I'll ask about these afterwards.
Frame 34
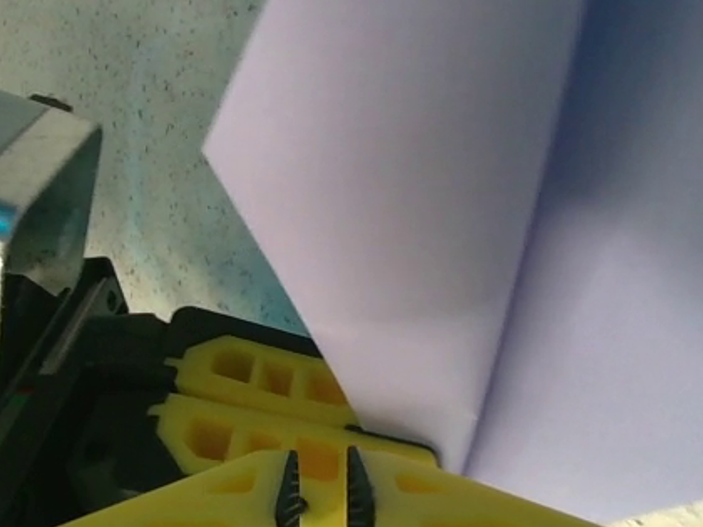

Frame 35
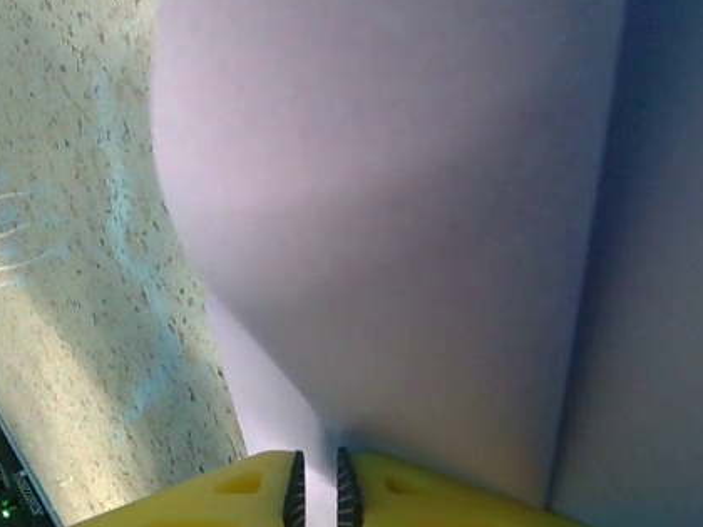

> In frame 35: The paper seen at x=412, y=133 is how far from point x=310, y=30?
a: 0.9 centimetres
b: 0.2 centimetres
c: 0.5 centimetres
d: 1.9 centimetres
d: 1.9 centimetres
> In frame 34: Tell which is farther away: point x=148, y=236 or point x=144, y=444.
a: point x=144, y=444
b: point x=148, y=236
b: point x=148, y=236
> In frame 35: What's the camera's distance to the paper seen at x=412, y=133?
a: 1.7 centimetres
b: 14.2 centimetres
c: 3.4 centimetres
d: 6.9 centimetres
d: 6.9 centimetres
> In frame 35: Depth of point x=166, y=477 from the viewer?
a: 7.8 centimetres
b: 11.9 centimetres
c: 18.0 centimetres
c: 18.0 centimetres
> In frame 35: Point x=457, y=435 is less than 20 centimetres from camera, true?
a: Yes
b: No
a: Yes
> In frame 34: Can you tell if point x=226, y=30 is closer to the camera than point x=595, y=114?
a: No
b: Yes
a: No
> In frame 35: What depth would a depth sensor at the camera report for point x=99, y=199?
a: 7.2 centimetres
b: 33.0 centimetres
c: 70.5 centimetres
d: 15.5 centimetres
d: 15.5 centimetres
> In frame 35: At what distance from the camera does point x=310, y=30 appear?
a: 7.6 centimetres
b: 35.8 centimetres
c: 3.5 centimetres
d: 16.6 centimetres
a: 7.6 centimetres
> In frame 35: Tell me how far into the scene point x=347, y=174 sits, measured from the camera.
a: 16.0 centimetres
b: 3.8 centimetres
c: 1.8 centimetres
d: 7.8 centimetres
d: 7.8 centimetres
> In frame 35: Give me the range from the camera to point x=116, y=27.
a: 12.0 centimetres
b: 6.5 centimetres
a: 12.0 centimetres
